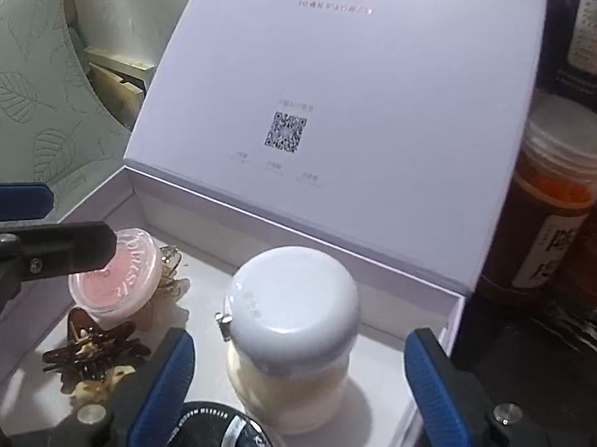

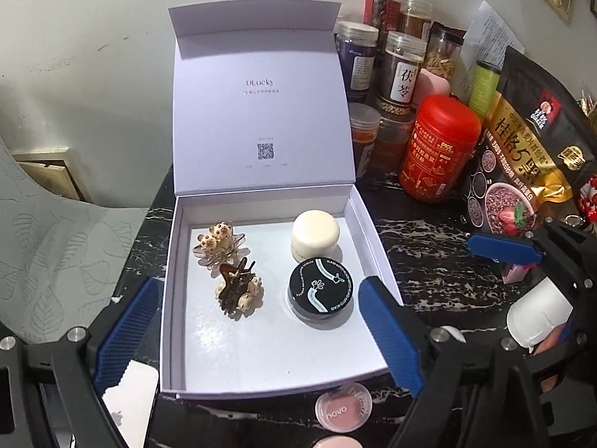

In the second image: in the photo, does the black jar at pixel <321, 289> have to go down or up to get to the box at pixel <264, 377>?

down

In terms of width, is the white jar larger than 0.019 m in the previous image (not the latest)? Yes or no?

yes

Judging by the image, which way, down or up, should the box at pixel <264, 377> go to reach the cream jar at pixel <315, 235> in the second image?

up

